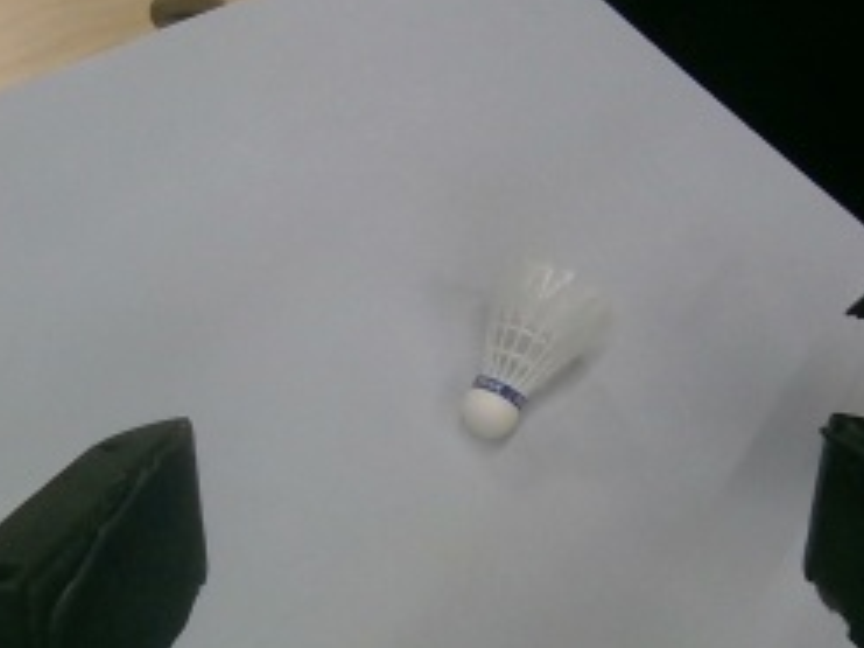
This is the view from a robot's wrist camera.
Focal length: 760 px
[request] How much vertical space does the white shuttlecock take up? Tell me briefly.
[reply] It's 53 millimetres tall.
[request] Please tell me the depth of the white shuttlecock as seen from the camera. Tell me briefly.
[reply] It's roughly 341 millimetres from the lens.
